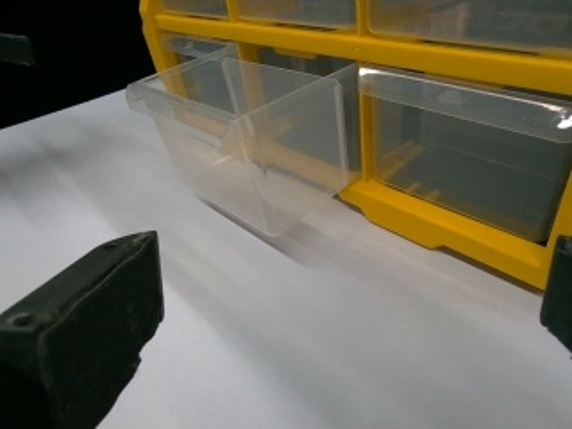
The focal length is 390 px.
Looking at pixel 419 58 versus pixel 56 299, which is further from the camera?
pixel 419 58

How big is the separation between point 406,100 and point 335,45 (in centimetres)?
5.7

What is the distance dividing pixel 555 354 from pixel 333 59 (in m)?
0.199

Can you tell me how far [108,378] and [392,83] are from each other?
0.622 feet

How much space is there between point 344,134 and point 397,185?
0.164ft

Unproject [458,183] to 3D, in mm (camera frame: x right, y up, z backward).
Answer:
(100, 18, -218)

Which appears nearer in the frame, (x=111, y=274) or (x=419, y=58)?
(x=111, y=274)

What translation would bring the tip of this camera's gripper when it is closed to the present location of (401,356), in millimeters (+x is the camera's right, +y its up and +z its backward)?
(40, -63, -74)

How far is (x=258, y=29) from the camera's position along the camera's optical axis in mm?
269

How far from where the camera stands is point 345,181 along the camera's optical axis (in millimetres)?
261

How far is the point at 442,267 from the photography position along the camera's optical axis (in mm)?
226

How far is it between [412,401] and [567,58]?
0.517 feet

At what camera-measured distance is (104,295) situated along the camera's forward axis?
71 millimetres

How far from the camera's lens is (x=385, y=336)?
0.196 m

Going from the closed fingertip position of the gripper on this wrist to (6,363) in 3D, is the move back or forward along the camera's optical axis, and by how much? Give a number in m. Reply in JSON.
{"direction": "back", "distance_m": 0.054}

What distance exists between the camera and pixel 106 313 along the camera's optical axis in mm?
72

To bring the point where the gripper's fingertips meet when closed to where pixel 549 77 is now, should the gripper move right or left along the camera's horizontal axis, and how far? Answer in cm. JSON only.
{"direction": "right", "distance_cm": 9.1}

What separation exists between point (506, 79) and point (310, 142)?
10.4cm

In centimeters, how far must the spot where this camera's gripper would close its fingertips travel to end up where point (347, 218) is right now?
16.7

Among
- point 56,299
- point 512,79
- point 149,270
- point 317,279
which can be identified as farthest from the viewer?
point 317,279

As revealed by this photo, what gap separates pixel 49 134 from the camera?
501 millimetres

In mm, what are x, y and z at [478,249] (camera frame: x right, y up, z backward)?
(108, -20, -212)

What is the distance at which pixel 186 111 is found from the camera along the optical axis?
205 millimetres

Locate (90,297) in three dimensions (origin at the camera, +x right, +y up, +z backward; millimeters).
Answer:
(-33, -14, -68)

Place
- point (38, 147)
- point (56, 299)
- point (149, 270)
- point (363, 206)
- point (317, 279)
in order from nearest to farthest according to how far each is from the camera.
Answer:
1. point (56, 299)
2. point (149, 270)
3. point (317, 279)
4. point (363, 206)
5. point (38, 147)

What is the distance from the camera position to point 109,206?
0.343 metres
